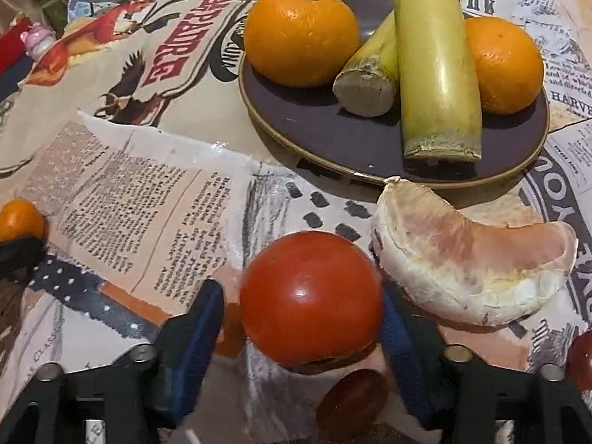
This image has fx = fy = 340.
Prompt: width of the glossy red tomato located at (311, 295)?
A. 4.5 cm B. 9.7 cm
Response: A. 4.5 cm

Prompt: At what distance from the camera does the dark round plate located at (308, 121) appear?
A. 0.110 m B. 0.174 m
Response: B. 0.174 m

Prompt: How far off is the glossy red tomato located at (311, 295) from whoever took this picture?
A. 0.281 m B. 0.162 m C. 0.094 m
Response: C. 0.094 m

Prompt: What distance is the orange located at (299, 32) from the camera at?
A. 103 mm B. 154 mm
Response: B. 154 mm

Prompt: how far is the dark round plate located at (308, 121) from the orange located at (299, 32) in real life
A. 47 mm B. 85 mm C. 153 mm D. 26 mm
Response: A. 47 mm

